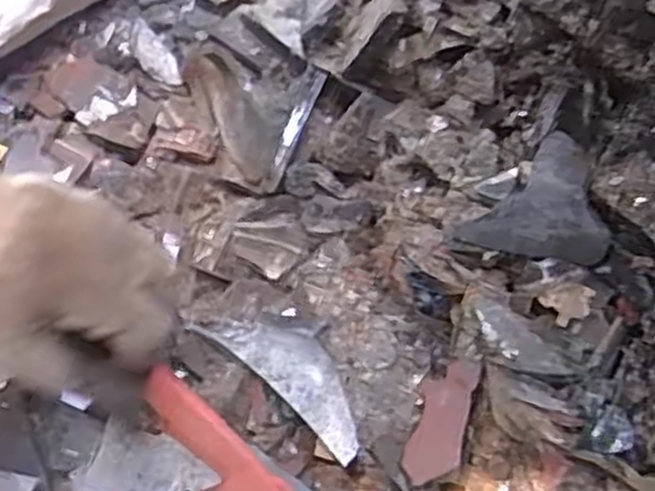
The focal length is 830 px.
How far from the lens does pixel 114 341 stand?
39.8cm

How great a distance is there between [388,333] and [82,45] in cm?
36.9

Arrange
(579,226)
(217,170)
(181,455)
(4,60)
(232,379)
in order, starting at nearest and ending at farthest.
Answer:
(579,226)
(181,455)
(232,379)
(217,170)
(4,60)

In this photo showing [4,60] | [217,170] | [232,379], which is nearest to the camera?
[232,379]

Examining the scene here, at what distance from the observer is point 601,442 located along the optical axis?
434 mm

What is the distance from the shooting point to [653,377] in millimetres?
417

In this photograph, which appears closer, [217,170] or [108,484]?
[108,484]

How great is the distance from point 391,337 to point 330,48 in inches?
8.98

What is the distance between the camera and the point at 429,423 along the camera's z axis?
49.3cm

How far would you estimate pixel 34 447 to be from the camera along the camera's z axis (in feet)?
1.722

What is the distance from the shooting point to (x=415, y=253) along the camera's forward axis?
530 millimetres

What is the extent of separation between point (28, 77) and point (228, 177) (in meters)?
0.215

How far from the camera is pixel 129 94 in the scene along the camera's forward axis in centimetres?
66.9

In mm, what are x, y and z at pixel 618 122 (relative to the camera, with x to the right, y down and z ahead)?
(166, -71, 471)

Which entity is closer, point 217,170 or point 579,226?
point 579,226

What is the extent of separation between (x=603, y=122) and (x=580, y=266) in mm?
85

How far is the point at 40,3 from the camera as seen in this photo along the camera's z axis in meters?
0.654

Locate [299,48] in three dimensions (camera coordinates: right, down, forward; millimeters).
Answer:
(-21, -147, 616)

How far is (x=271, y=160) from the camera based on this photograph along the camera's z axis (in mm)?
623

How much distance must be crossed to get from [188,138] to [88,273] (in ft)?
0.979

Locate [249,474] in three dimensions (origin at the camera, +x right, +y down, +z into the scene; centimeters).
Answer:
(-4.8, 14.2, 51.2)

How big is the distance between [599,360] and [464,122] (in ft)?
0.601
